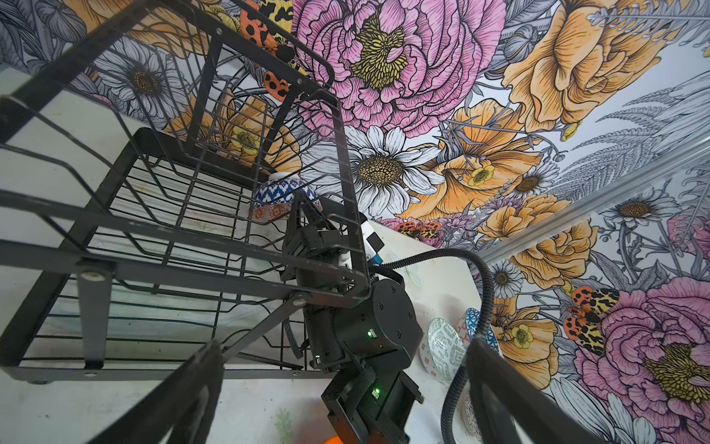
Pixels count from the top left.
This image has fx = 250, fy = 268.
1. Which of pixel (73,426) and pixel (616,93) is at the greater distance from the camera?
Pixel (616,93) is further away.
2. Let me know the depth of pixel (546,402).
It's about 7 cm away.
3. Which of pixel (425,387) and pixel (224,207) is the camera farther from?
Looks like pixel (425,387).
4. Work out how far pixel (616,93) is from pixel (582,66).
Roughly 12 cm in a straight line.
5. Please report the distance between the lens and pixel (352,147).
Estimated at 52 cm.
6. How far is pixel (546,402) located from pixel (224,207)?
~44 cm
